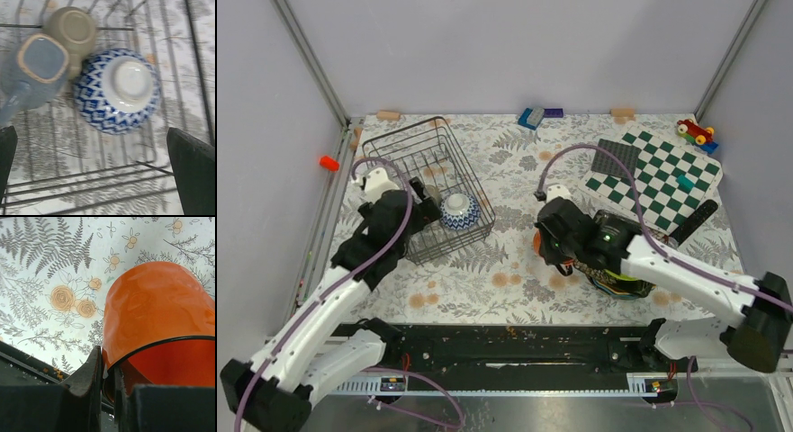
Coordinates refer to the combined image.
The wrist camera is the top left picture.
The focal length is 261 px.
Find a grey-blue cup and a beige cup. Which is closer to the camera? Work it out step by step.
Grey-blue cup: at (40, 61), depth: about 23.1 cm
Beige cup: at (73, 27), depth: about 29.1 cm
Comparison: 23.1 < 29.1
Closer to the camera: grey-blue cup
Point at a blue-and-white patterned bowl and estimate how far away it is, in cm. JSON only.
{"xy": [118, 87], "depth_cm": 29.5}
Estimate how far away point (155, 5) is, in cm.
43.4
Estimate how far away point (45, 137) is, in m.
0.34
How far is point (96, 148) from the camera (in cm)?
35.5
